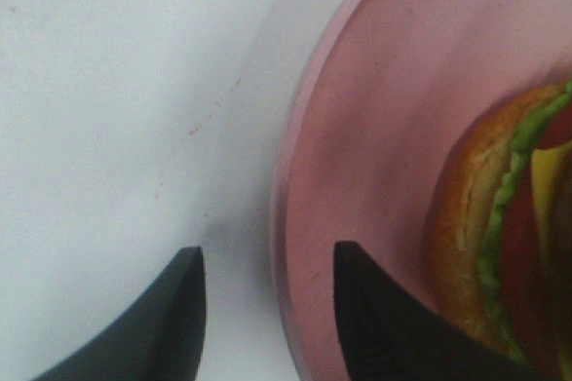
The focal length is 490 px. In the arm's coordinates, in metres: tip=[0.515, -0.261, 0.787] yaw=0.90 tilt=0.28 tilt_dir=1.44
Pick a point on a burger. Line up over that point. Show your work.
Burger: at (501, 233)
Going straight down, the gripper lands at: (235, 225)
Offset right in the image ~ 0.065 m
Offset up in the image ~ 0.006 m
Image right, in the arm's axes = (cos(yaw), sin(yaw)) = (cos(0.90), sin(0.90)) = (0.622, 0.783)
Image up, in the arm's axes = (-sin(yaw), cos(yaw)) = (-0.783, 0.622)
Move = offset right * image right + offset up * image up = 0.065 * (0.622, 0.783) + 0.006 * (-0.783, 0.622) = (0.036, 0.055) m
Target = tip + move = (0.515, -0.261) + (0.036, 0.055) = (0.551, -0.206) m
Distance to move = sqrt(0.036**2 + 0.055**2) = 0.066 m
Lined up to begin with (within 0.02 m)? 0.066 >= 0.02, so no
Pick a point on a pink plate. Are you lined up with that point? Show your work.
Pink plate: at (460, 22)
Going straight down, the gripper lands at: (235, 225)
Offset right in the image ~ 0.071 m
Offset up in the image ~ 0.063 m
Image right, in the arm's axes = (cos(yaw), sin(yaw)) = (cos(0.90), sin(0.90)) = (0.622, 0.783)
Image up, in the arm's axes = (-sin(yaw), cos(yaw)) = (-0.783, 0.622)
Move = offset right * image right + offset up * image up = 0.071 * (0.622, 0.783) + 0.063 * (-0.783, 0.622) = (-0.005, 0.095) m
Target = tip + move = (0.515, -0.261) + (-0.005, 0.095) = (0.510, -0.166) m
Distance to move = sqrt((-0.005)**2 + 0.095**2) = 0.095 m
Lined up (within 0.02 m)? 0.095 >= 0.02, so no
